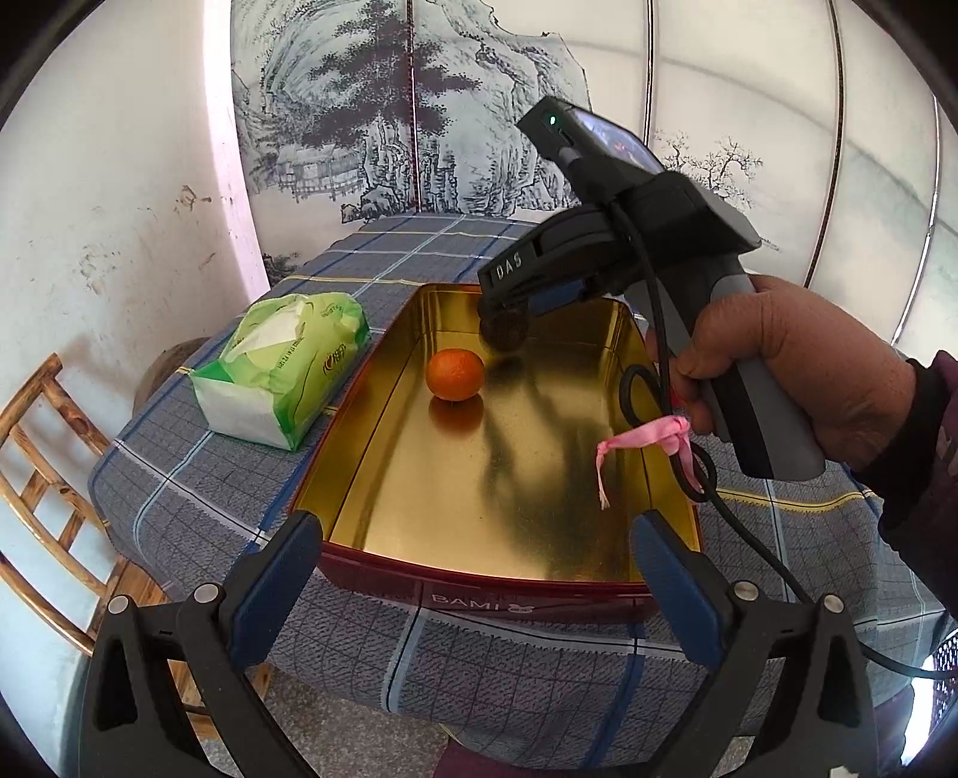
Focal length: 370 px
I need the width of the small round orange tangerine at (455, 374). [cm] Answer in JSON.
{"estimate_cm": 3.9}

Depth estimate for the small round orange tangerine at (455, 374), please. [cm] Answer in JSON.
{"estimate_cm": 23.5}

